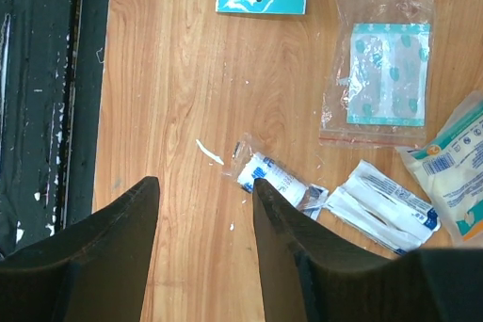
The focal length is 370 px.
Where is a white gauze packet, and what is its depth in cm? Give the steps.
Pixel: (372, 202)
Opposite edges: (344, 183), (425, 239)
Size in the image = sqrt((425 - 344)**2 + (239 - 183)**2) = 98 px
Actual size ~ 8.2 cm
Depth = focal length * actual size / size in the image = 370 * 8.2 / 98 = 31.0 cm
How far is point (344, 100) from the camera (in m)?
0.33
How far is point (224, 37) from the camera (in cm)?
33.8
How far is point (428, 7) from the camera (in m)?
0.31
